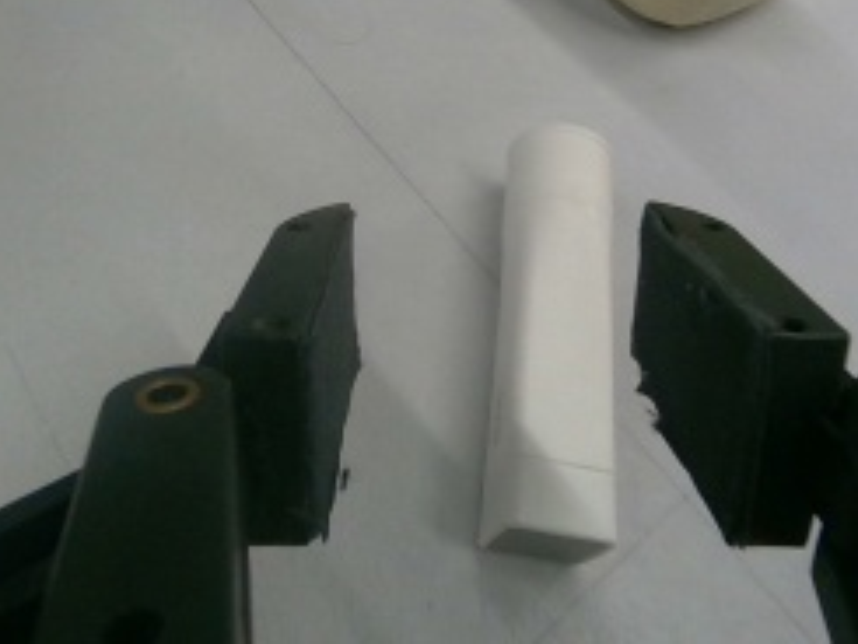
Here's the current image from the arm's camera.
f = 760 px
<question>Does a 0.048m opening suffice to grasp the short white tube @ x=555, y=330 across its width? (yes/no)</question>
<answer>Yes.</answer>
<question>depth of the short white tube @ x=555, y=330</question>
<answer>14.3cm.</answer>
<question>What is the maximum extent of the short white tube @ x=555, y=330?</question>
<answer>8.9cm.</answer>
